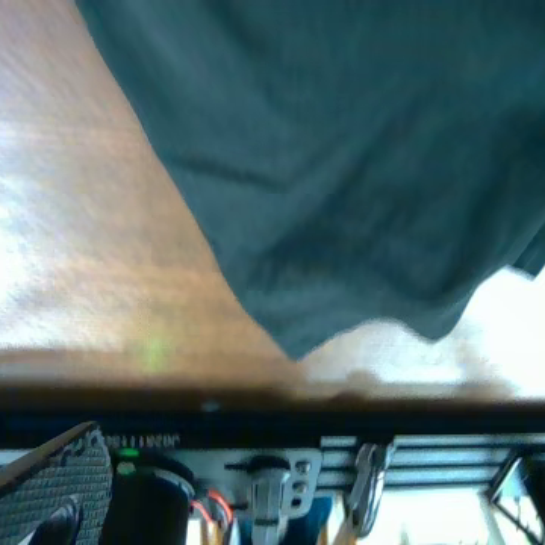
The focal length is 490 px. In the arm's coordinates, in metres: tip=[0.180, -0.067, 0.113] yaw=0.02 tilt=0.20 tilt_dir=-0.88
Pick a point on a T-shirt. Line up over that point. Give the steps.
T-shirt: pixel (397, 138)
Going straight down, the gripper lands at: (306, 177)
Error right in the image ~ 0.036 m
Error up in the image ~ 0.014 m
Image right, in the arm's axes = (cos(yaw), sin(yaw)) = (cos(0.02), sin(0.02)) = (1.000, 0.020)
Image up, in the arm's axes = (-sin(yaw), cos(yaw)) = (-0.020, 1.000)
Move = error right * image right + error up * image up = 0.036 * (1.000, 0.020) + 0.014 * (-0.020, 1.000) = (0.036, 0.015) m
Target = tip + move = (0.180, -0.067) + (0.036, 0.015) = (0.216, -0.052) m
Distance to move = sqrt(0.036**2 + 0.015**2) = 0.039 m
Lined up already (within 0.02 m)? 0.039 >= 0.02, so no
